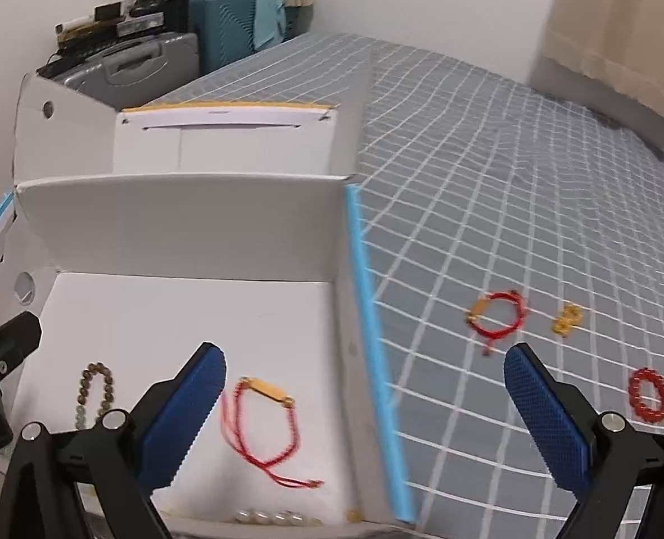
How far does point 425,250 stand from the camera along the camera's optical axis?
1.289 ft

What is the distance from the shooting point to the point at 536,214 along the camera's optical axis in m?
0.485

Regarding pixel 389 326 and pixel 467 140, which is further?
pixel 467 140

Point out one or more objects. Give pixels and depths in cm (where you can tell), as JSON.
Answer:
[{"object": "gold bar", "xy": [267, 390], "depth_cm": 25.7}, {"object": "red bead bracelet", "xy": [637, 392]}, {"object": "box", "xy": [179, 222], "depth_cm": 27.7}, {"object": "red cord bracelet", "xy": [488, 332]}]

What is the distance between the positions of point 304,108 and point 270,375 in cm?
36.4

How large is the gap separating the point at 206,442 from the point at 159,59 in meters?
0.904

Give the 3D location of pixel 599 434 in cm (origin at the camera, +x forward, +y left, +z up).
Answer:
(5.6, -6.0, -4.0)

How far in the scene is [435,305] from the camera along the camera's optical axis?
335mm

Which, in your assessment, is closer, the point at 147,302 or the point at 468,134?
the point at 147,302

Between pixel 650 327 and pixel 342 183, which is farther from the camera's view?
pixel 650 327

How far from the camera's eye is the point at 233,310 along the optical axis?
0.311m

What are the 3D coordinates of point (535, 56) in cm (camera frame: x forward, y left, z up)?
(81.4, -64.0, 68.7)

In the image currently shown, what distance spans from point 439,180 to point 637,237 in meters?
0.435

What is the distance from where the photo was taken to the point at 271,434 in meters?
0.238

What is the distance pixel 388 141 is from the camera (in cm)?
60.2

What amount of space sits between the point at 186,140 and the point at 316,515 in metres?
0.476

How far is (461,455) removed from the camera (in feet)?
0.755

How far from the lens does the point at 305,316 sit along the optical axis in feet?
1.033
